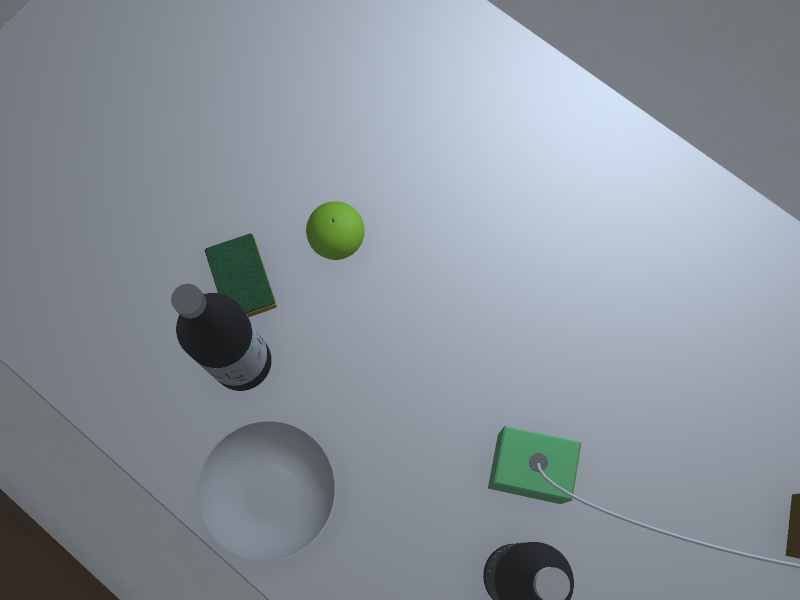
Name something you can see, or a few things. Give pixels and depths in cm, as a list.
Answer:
- sponge [241,274]: 118.1 cm

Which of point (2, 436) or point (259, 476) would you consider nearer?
point (259, 476)

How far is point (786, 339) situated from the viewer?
1179mm

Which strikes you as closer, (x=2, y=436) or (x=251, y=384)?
(x=251, y=384)

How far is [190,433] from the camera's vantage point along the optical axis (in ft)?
3.788

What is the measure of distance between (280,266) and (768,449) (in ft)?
2.139

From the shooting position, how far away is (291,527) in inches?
43.97

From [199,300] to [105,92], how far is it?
529 mm

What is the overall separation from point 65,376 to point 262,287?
272 mm

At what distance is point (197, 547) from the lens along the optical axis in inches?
73.40

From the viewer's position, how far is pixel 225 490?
1.125 m

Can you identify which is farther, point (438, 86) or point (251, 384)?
point (438, 86)

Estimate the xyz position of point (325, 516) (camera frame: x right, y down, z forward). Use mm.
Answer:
(-88, 255, 1096)

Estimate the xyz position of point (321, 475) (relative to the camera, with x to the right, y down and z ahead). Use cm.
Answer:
(-9.5, 21.1, 112.2)

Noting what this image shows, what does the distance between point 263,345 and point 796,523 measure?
0.663 meters

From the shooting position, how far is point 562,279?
3.944 feet

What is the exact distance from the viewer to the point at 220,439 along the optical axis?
3.615 ft

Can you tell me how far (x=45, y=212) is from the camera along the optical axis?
123.3 cm
